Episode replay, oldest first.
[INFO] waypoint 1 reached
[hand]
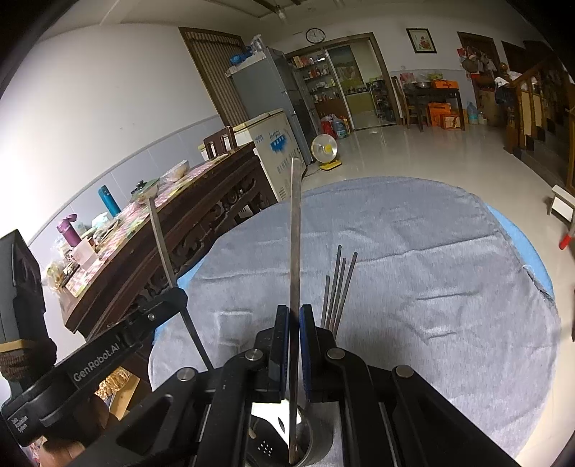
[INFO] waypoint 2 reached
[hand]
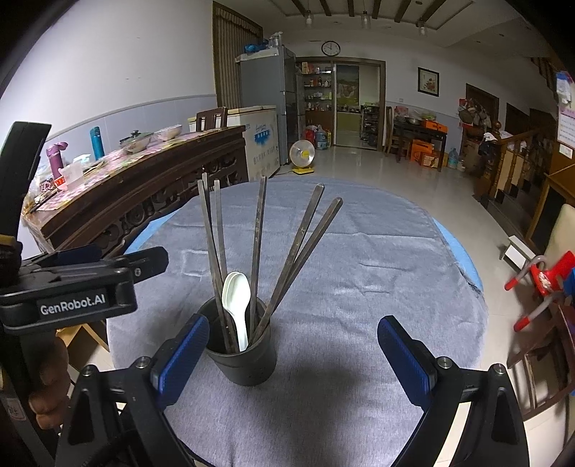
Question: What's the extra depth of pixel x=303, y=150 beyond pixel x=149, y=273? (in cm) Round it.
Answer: 240

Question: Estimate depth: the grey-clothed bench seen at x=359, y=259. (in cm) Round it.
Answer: 42

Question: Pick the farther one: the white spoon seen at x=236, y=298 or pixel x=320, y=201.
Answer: pixel x=320, y=201

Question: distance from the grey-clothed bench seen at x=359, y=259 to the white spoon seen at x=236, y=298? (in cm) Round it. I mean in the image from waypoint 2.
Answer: 28

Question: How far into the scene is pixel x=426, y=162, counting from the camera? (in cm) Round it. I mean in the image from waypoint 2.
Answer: 323

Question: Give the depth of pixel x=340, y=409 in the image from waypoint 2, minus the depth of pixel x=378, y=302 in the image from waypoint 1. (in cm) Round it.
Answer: -11

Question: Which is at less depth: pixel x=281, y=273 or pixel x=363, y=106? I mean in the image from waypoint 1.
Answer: pixel x=281, y=273

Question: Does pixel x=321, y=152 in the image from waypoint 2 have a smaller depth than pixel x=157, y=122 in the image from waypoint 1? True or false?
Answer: False.

